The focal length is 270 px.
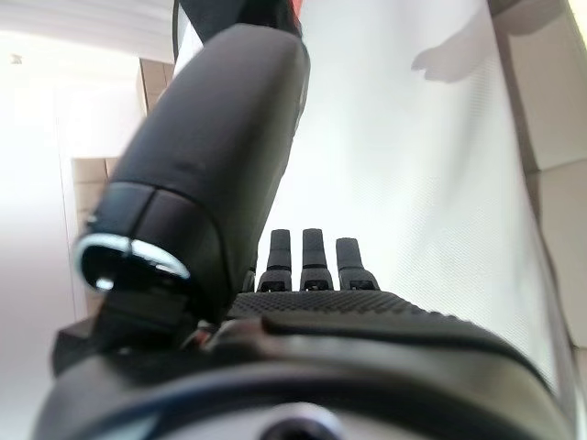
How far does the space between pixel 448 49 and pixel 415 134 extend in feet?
0.42

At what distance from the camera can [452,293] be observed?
353 mm

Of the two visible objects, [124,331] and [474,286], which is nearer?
[124,331]

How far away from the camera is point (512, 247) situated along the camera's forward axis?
0.35 m

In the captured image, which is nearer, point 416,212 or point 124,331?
point 124,331

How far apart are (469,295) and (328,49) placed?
1.301 feet

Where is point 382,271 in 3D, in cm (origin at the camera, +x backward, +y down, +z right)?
(-38.9, 7.6, 15.5)

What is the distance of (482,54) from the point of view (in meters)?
0.38

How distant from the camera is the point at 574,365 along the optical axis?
1.190ft

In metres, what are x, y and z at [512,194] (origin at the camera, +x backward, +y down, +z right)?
(-0.353, -0.028, 0.304)

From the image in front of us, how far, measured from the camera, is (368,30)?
40.4 centimetres

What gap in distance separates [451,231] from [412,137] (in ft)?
0.44

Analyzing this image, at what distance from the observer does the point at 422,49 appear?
15.15 inches

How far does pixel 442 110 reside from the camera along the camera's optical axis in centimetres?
36.8

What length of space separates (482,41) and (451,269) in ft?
1.02

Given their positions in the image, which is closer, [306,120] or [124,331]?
[124,331]

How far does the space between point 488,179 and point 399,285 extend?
17.5cm

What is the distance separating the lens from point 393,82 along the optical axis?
0.39m

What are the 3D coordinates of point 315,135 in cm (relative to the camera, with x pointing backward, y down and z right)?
(-45.4, -13.4, 7.1)

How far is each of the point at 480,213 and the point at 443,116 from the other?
133 mm

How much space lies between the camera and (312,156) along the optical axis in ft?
1.51
